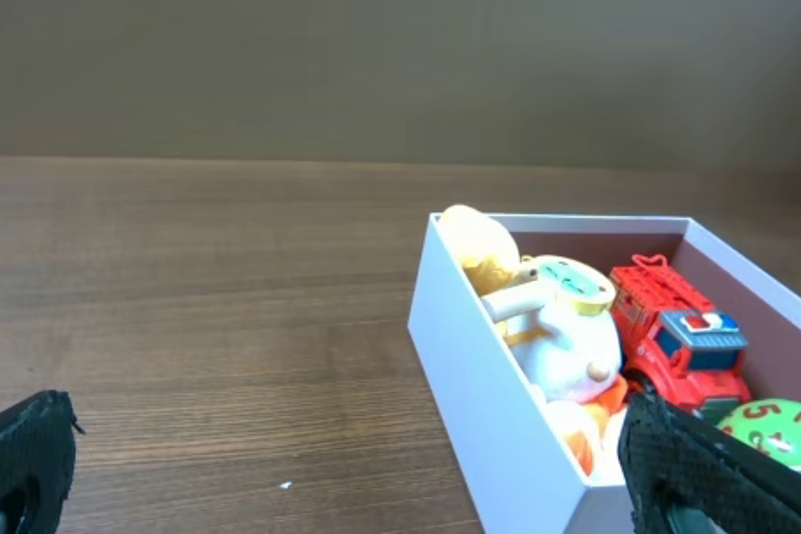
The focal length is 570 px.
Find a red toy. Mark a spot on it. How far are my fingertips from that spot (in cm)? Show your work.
Where the fingertips would meet: pixel (346, 420), depth ≈ 9.5 cm
Red toy: pixel (684, 341), depth ≈ 30.9 cm
Forward = object depth − fingertip depth = 30.9 − 9.5 = 21.4 cm
Right of the fingertips ≈ 18.2 cm
Down from the fingertips ≈ 3.3 cm
Distance = √(forward² + right² + down²) = √(21.4² + 18.2² + 3.3²) = 28.3 cm
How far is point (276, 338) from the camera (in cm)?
37.1
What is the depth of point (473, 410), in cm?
27.9
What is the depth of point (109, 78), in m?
0.545
